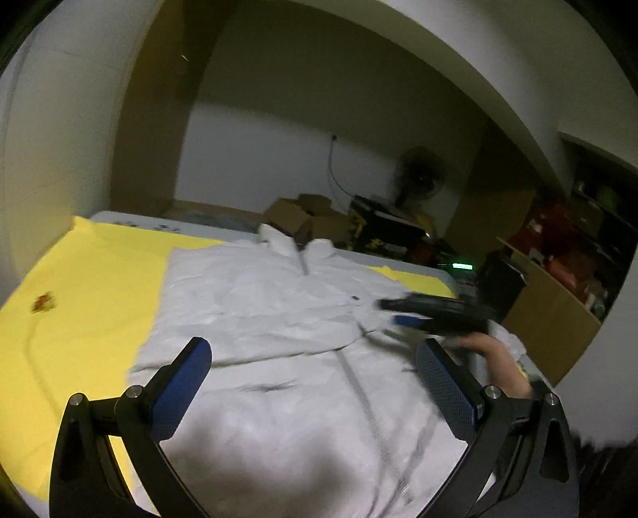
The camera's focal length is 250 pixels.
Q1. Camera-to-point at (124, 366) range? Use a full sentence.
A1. Along the camera's viewing axis, the point at (124, 366) is 24.7 centimetres out.

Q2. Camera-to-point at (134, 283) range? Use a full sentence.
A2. Along the camera's viewing axis, the point at (134, 283) is 38.7 centimetres out.

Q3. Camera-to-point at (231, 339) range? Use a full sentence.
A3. Along the camera's viewing axis, the point at (231, 339) is 33.3 centimetres out.

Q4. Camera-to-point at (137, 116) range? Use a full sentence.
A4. Along the camera's viewing axis, the point at (137, 116) is 63.6 centimetres out.

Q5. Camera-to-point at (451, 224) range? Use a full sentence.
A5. Along the camera's viewing axis, the point at (451, 224) is 233.5 centimetres out.

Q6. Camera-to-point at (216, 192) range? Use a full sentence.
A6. Along the camera's viewing axis, the point at (216, 192) is 176.8 centimetres out.

